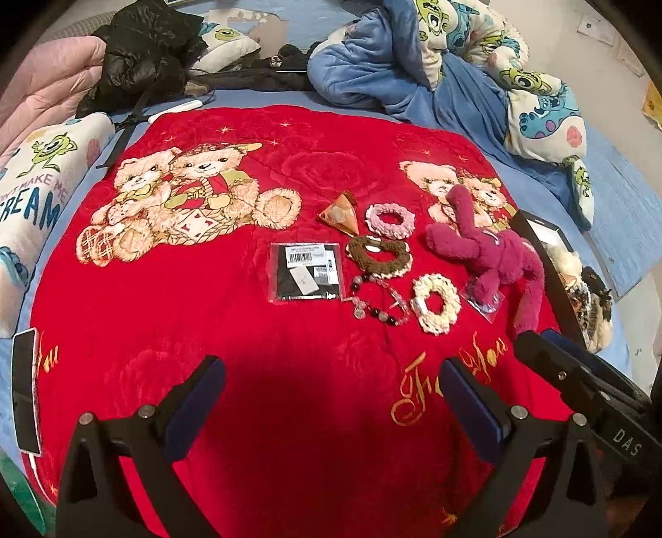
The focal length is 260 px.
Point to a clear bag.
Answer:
(490, 308)

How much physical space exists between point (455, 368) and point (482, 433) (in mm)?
35

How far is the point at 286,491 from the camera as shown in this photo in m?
0.168

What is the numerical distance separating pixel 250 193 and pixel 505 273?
1.277 ft

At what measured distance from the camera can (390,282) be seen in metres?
0.305

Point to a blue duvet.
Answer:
[435,62]

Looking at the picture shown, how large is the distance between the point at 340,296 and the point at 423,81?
0.821 meters

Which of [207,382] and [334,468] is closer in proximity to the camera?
[207,382]

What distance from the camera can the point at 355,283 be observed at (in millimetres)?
294

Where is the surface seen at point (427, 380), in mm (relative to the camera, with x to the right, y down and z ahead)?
(104, 106, 244)

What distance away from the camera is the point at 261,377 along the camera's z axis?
22.3 cm

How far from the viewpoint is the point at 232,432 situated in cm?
19.0

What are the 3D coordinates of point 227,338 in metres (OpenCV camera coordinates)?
(-0.104, 0.058, 0.236)

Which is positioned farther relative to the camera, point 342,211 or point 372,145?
point 372,145

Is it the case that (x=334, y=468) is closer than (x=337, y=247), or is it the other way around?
(x=334, y=468)

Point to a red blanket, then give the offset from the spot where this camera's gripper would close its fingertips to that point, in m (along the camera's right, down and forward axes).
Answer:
(174, 315), offset (-0.169, 0.002, 0.105)

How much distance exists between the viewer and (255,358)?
23.2 centimetres

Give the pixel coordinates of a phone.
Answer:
[25, 389]

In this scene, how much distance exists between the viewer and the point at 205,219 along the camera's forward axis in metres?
0.313

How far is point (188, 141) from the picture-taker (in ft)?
1.373

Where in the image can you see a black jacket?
(145,50)

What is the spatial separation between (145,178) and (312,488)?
1.711 feet

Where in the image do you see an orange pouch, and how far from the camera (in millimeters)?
(339, 213), 323 millimeters
